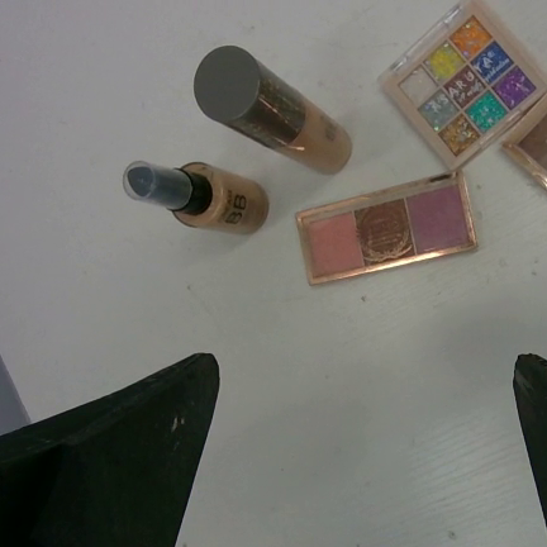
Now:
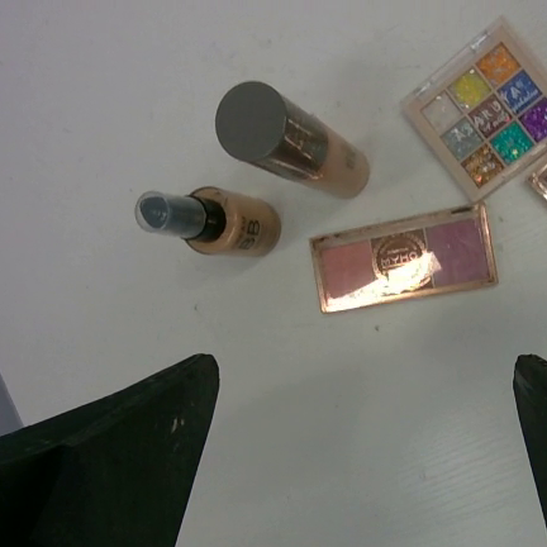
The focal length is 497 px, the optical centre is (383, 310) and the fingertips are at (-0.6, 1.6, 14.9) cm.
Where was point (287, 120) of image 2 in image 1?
[261, 82]
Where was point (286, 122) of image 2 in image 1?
[260, 83]
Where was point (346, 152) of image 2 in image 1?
[325, 124]
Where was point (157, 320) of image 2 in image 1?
[152, 302]
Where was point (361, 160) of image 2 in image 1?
[342, 135]
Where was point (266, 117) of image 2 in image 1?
[241, 78]
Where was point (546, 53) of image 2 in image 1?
[516, 24]
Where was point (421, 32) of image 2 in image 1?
[396, 10]
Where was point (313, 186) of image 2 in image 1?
[295, 159]
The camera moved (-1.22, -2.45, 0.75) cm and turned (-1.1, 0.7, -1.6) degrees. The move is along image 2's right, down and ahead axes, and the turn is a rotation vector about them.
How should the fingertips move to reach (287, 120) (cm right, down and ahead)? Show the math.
Match in image 1: (261, 82)
Lens distortion: small
Corrected for the turn = (261, 82) rotated by (1.1, -0.7, 1.6) degrees = (260, 66)
Disparity in y = 66 − 120 = -54 px
Pixels from centre = 66 − 310 = -244 px
Depth = (focal length × move down − pixels from centre × move ahead) / disparity = (497 × (-2.45) − (-244) × 0.75) / (-54) = (-1217.65 − (-183)) / (-54) = -1034.65 / (-54) = 19.2 cm
Right of the camera = (x − centre x) × depth / focal length = (287 − 383) × 19.2 / 497 = -3.7 cm
Down from the camera = (y − centre y) × depth / focal length = (120 − 310) × 19.2 / 497 = -7.3 cm
From the fingertips = (right, down, depth) − fingertips = (-3.7, -7.3, 19.2) − (-0.6, 1.6, 14.9) = (-3.1, -8.9, 4.3) cm
Would the fingertips close on that exact spot? no
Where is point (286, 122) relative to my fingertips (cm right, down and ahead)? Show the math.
Match in image 1: (260, 83)
Lens distortion: small
Corrected for the turn = (260, 83) rotated by (1.1, -0.7, 1.6) degrees = (259, 67)
Disparity in y = 67 − 122 = -55 px
Pixels from centre = 67 − 310 = -243 px
Depth = (focal length × move down − pixels from centre × move ahead) / disparity = (497 × (-2.45) − (-243) × 0.75) / (-55) = (-1217.65 − (-182.25)) / (-55) = -1035.4 / (-55) = 18.8 cm
Right of the camera = (x − centre x) × depth / focal length = (286 − 383) × 18.8 / 497 = -3.7 cm
Down from the camera = (y − centre y) × depth / focal length = (122 − 310) × 18.8 / 497 = -7.1 cm
From the fingertips = (right, down, depth) − fingertips = (-3.7, -7.1, 18.8) − (-0.6, 1.6, 14.9) = (-3.1, -8.7, 3.9) cm
Would the fingertips close on that exact spot? no
